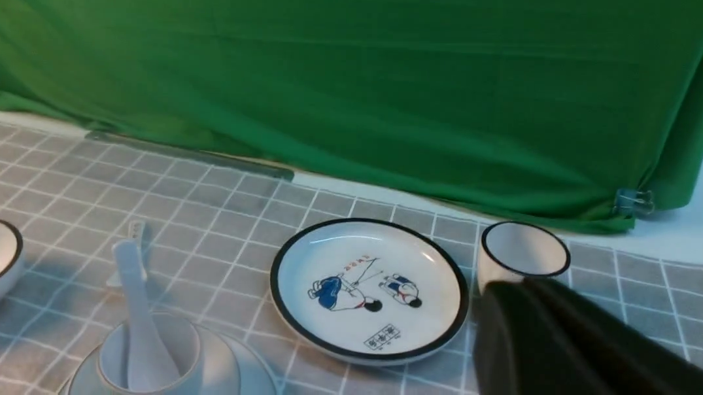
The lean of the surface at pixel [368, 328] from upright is 88°.
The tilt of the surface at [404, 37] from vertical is 2°.
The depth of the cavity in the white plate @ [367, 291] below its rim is 1.8 cm.
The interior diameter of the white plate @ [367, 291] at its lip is 17.5 cm.
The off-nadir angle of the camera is 53°.
